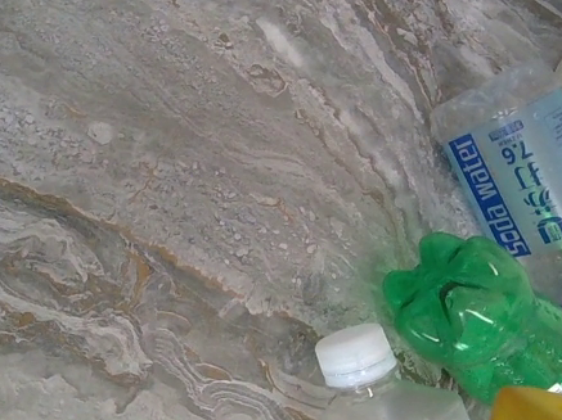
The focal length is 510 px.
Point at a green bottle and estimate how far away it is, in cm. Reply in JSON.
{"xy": [468, 311], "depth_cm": 21.4}
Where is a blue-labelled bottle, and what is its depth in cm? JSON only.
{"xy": [517, 145], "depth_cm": 25.9}
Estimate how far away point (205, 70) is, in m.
0.247
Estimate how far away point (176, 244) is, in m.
0.222
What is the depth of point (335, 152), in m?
0.270
